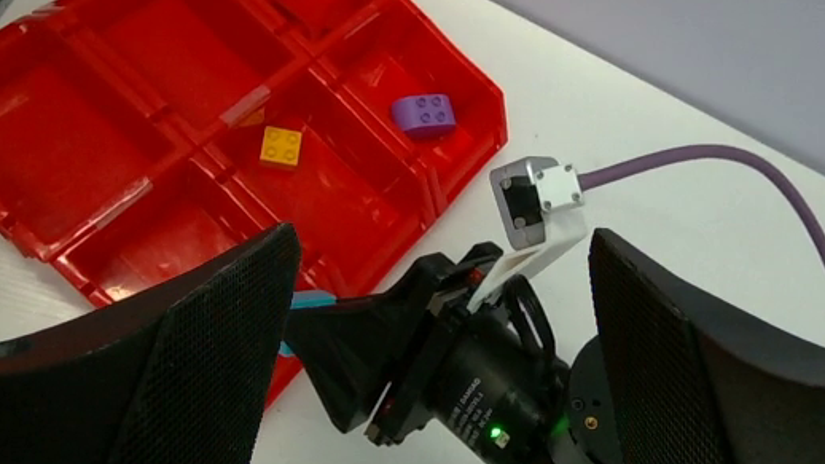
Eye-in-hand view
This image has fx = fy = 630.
- Which side edge of the image, left or right, would the bright red plastic compartment tray at pixel (115,109) reach first if pushed sideways along the shortest route out?
- Left.
- From the viewpoint of someone standing in front of the camera but facing away from the lens, on which side, left or right, does the small purple brick at pixel (421,115) sit relative to the small yellow brick at pixel (282,144)?
- Right.
- Taking horizontal pixel position as a number rising toward the right, does the small purple brick at pixel (421,115) score higher than the small yellow brick at pixel (282,144)?
- Yes.
